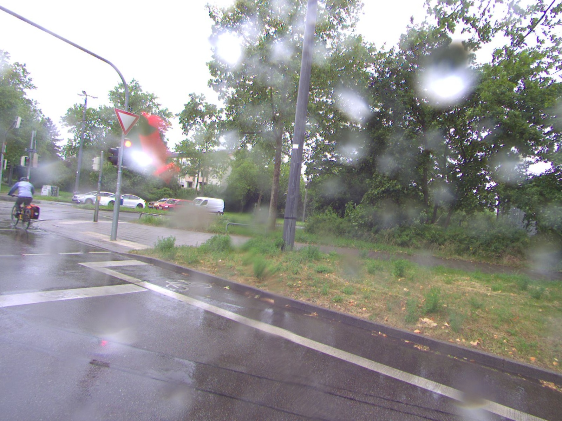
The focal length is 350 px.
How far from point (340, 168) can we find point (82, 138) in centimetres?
2706

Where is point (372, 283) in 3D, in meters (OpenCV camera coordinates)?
(1.91, 1.47, 7.09)

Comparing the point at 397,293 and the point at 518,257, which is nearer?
the point at 397,293

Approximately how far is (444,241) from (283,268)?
9237 mm

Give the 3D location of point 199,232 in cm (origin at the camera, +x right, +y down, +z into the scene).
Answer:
(-370, 100, 1615)

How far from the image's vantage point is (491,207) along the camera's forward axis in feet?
47.0

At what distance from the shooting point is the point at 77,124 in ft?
131

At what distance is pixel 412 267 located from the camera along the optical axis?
871cm

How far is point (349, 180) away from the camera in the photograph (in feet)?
102

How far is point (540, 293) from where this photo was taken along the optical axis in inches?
250

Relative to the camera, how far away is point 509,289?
6.99 m

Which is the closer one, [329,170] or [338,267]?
[338,267]

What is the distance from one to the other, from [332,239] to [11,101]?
142 ft

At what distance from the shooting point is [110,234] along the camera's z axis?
41.8 ft

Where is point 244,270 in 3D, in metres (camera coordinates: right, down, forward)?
(-0.80, 1.28, 7.73)

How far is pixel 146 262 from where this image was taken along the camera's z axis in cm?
859

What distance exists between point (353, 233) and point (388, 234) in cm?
225

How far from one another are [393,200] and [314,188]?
50.7 ft

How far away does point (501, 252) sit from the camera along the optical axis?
41.2 feet

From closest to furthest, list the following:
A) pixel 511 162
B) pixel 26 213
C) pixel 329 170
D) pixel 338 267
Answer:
pixel 338 267 → pixel 26 213 → pixel 511 162 → pixel 329 170

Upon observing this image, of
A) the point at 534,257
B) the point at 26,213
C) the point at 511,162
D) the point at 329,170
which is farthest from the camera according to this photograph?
the point at 329,170

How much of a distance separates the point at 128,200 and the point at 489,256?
102 feet

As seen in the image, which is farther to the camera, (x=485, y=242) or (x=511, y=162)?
(x=511, y=162)
